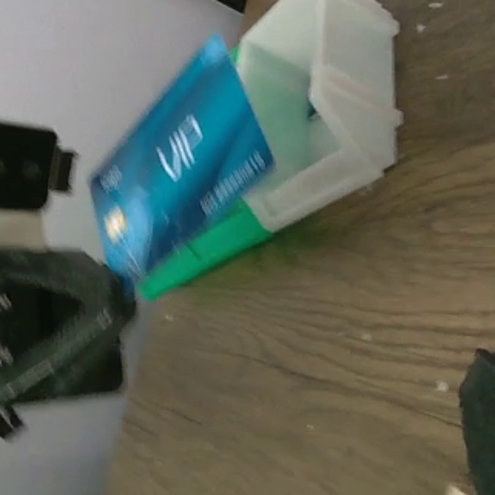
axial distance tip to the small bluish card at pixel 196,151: 10.3 cm
